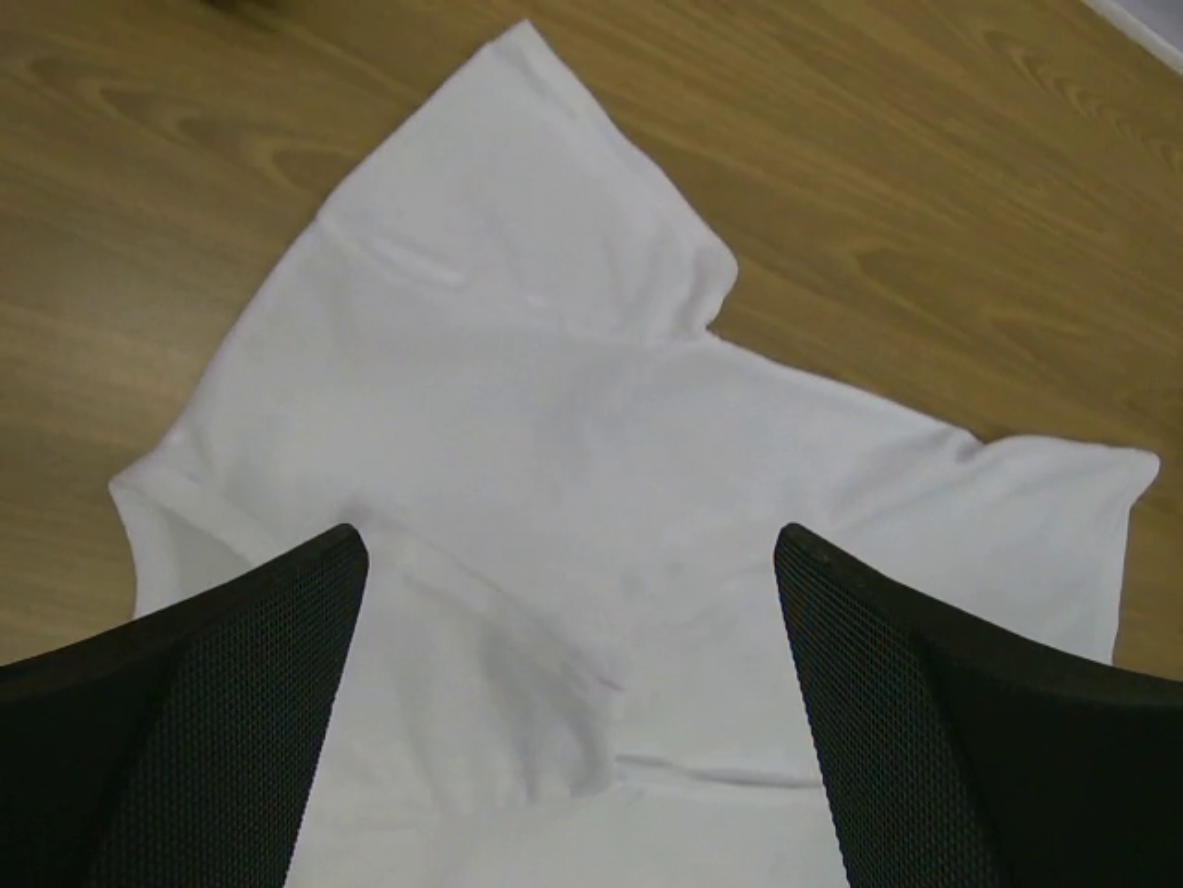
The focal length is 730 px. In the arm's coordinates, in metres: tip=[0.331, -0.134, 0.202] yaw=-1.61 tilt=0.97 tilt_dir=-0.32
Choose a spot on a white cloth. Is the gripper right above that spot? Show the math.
White cloth: at (474, 370)
Where the gripper would land: (426, 510)
Gap right in the picture ~ 0.021 m
Gap up in the picture ~ 0.063 m
Picture right, in the arm's axes = (cos(yaw), sin(yaw)) = (cos(-1.61), sin(-1.61)) = (-0.039, -0.999)
Picture up, in the arm's axes = (-sin(yaw), cos(yaw)) = (0.999, -0.039)
Move = gap right * picture right + gap up * picture up = 0.021 * (-0.039, -0.999) + 0.063 * (0.999, -0.039) = (0.062, -0.023) m
Goal = tip + move = (0.331, -0.134) + (0.062, -0.023) = (0.393, -0.157) m
Length of the move = sqrt(0.062**2 + (-0.023)**2) = 0.066 m
Lined up (within 0.02 m)? 0.066 >= 0.02, so no
